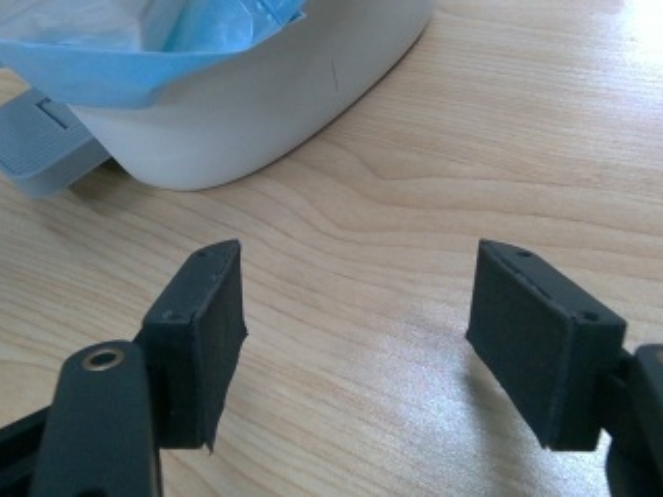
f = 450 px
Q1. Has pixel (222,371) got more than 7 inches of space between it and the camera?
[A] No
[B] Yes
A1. [A]

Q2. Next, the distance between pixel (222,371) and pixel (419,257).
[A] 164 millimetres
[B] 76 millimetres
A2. [B]

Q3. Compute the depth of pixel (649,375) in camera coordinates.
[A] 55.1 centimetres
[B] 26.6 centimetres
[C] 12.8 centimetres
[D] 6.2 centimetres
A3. [D]

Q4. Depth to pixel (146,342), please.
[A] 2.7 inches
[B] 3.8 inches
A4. [A]

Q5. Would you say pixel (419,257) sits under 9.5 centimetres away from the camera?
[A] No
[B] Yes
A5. [A]

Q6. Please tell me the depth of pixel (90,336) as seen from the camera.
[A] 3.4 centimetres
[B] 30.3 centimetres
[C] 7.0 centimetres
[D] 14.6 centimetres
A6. [D]

